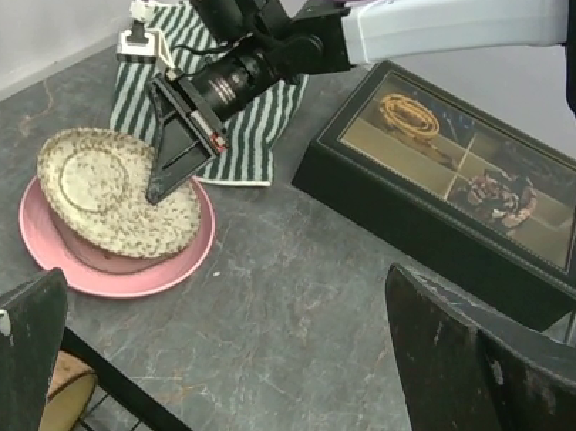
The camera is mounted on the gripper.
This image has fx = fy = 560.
Horizontally in the frame, is the hand to the right or left of the patterned oval dish at pixel x=91, y=169? Right
When the plate at pixel x=44, y=243 is moved to the patterned oval dish at pixel x=91, y=169, is the motion up or down in the image? Up
Can you tell if your hand is to the right of the plate at pixel x=44, y=243? Yes or no? Yes
